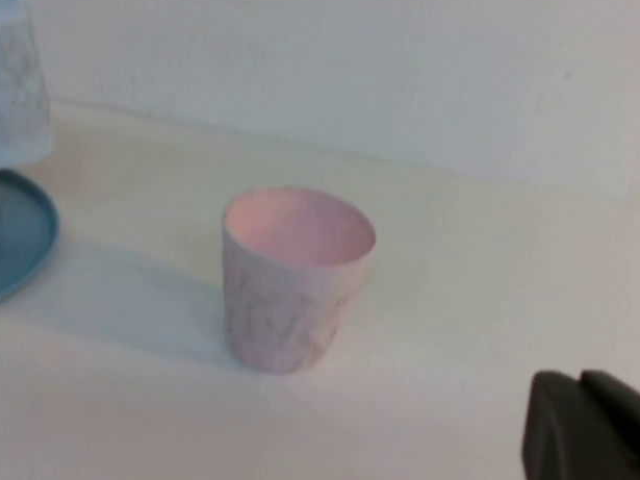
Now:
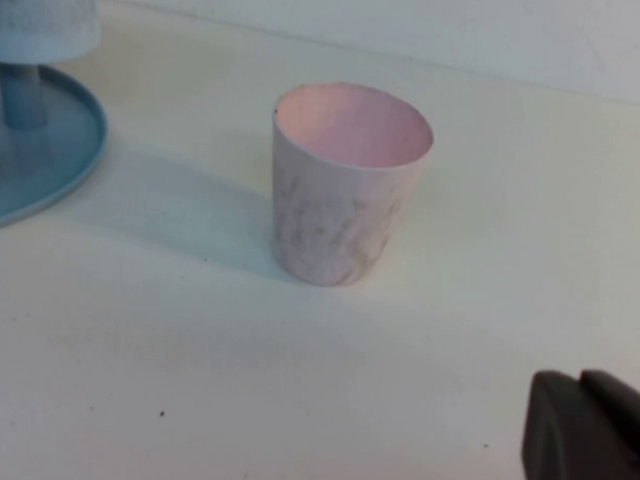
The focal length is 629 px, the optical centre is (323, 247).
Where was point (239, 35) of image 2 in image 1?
[190, 129]
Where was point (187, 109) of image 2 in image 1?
[140, 203]
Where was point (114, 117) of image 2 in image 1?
[67, 213]
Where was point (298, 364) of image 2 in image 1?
[252, 457]
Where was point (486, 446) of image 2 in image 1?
out of view
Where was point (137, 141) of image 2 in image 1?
[90, 236]
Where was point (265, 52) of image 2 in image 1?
[215, 144]
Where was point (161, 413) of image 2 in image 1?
out of view
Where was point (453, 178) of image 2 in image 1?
[396, 261]
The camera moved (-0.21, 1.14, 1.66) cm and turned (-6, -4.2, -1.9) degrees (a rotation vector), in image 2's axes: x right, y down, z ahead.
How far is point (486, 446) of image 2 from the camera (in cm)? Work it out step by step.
Match in image 1: out of view, so can't triangulate
Depth ≈ 26.9 cm
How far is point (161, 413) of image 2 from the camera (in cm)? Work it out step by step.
Match in image 1: out of view, so can't triangulate
Depth ≈ 25.3 cm
